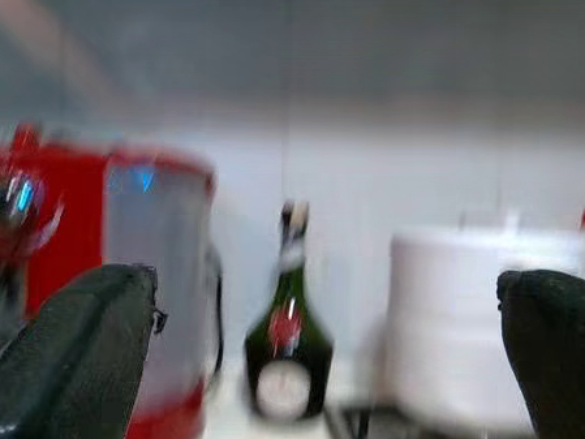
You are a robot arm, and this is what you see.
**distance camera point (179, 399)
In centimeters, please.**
roughly 46.8 cm

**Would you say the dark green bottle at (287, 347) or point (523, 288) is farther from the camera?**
the dark green bottle at (287, 347)

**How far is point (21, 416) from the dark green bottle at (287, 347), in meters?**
roughly 0.499 m

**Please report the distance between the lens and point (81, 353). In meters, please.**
roughly 0.065 m

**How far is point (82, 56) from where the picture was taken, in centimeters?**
roughly 66.6 cm

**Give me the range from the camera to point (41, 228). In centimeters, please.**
roughly 43.5 cm

